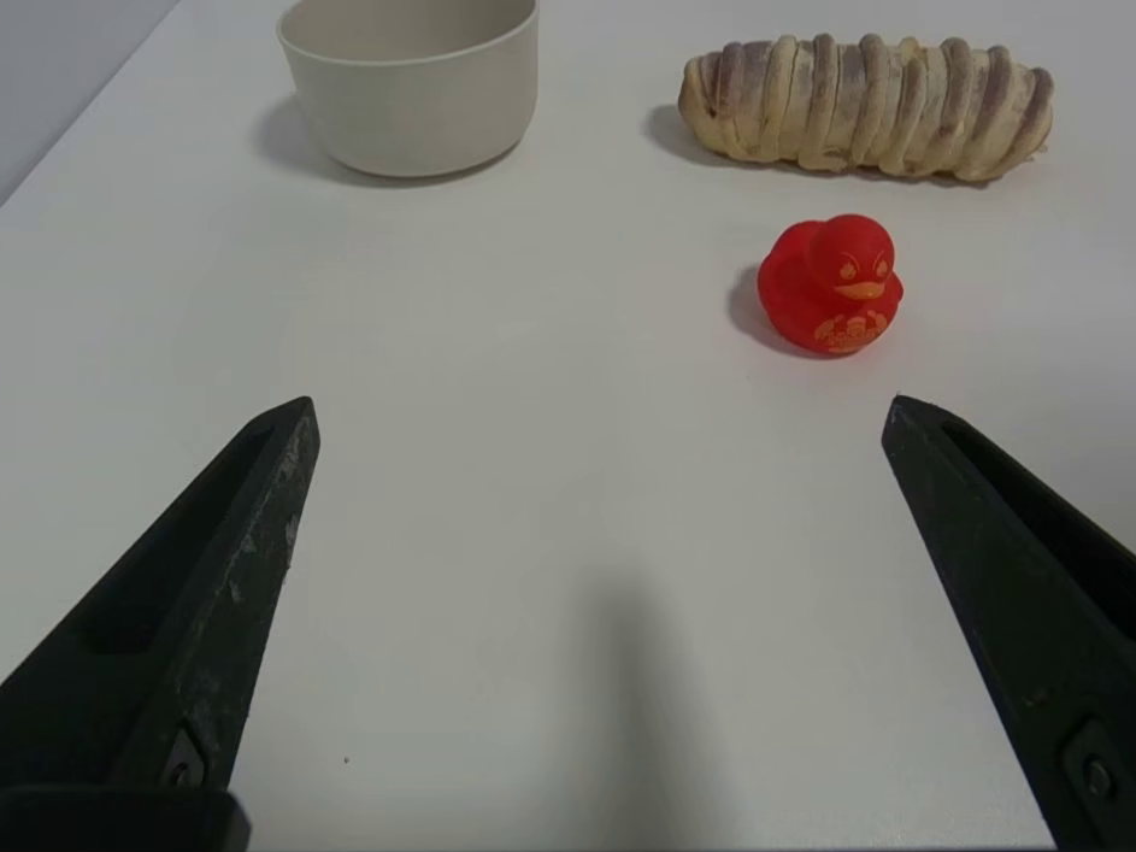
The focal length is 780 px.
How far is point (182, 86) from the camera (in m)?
0.430
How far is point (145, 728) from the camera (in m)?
0.067
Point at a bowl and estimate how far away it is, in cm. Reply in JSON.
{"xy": [413, 68], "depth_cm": 29.4}
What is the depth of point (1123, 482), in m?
0.217
